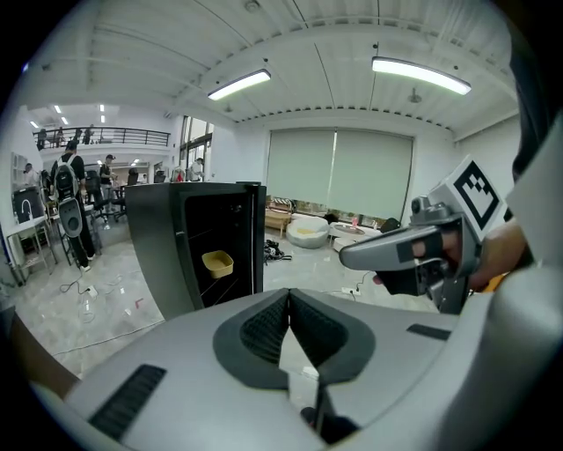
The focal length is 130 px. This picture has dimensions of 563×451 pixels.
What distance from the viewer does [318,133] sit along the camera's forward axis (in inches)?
110.33

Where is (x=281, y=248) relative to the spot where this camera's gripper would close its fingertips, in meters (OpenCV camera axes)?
(-0.042, 0.360, 2.194)

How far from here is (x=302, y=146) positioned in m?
3.027

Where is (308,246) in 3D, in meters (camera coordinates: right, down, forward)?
(0.449, 0.385, 2.404)

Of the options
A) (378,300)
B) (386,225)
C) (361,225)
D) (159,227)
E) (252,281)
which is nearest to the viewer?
(159,227)

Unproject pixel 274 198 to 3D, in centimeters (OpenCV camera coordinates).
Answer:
(-24.5, -72.8, 358.5)

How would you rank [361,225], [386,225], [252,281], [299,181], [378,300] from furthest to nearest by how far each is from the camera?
[299,181], [361,225], [386,225], [378,300], [252,281]

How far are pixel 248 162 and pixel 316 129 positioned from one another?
2.009 metres

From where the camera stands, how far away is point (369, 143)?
2398 millimetres

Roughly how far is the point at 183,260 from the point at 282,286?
1321mm

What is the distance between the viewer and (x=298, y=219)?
112.02 inches

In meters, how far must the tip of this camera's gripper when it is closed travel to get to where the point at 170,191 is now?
0.287

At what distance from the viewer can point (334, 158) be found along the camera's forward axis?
280.4 centimetres

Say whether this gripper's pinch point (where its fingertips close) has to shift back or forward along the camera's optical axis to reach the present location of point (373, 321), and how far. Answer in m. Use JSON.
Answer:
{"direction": "back", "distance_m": 0.059}

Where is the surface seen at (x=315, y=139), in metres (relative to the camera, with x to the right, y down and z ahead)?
(0.763, -2.080, 2.866)

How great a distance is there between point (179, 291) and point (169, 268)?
7.4cm

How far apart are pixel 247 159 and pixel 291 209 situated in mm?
1942

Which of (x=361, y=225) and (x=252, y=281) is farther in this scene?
(x=361, y=225)

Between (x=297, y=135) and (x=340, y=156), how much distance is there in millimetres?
1216

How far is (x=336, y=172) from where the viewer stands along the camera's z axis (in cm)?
285.6

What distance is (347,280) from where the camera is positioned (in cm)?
157.8

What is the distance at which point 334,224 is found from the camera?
9.103ft

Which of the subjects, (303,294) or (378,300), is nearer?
(303,294)

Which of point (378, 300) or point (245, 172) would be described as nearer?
point (378, 300)

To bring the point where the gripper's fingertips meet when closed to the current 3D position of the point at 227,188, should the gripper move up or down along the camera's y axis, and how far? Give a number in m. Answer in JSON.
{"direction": "up", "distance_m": 0.173}

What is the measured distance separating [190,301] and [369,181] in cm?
337.9

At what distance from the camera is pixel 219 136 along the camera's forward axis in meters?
3.656
